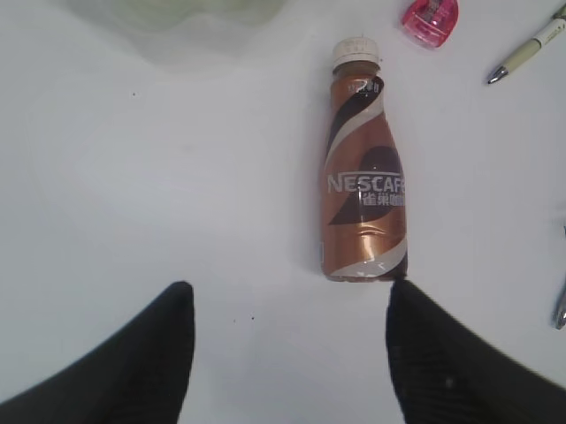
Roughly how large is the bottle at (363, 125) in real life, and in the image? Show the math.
Real span ≈ 16.3 cm
Edge pixels: (362, 37), (365, 281)
Span in the image = √((365 - 362)² + (281 - 37)²) = 244 px
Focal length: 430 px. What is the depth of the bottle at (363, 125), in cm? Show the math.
Distance = focal length · real span / span in the image = 430 · 16.3 / 244 = 28.7 cm
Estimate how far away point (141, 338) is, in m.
0.087
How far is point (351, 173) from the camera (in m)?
0.275
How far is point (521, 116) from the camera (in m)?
0.355
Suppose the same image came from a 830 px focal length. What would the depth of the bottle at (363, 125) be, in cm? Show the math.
Distance = focal length · real span / span in the image = 830 · 16.3 / 244 = 55.4 cm
